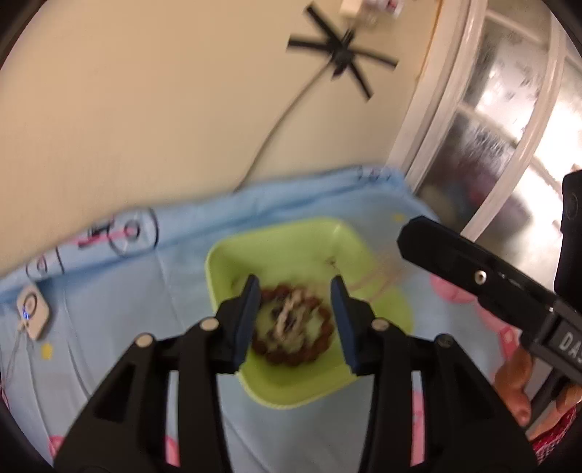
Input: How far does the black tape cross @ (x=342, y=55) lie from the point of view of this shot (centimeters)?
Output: 23.9 cm
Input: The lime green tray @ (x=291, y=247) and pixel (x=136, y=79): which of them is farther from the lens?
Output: the lime green tray @ (x=291, y=247)
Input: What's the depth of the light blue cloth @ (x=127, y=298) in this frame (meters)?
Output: 0.198 m
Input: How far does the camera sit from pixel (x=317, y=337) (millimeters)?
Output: 202 mm
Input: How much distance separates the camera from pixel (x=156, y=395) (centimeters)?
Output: 4.7 cm
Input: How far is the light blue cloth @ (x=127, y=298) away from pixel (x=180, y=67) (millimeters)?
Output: 259 mm
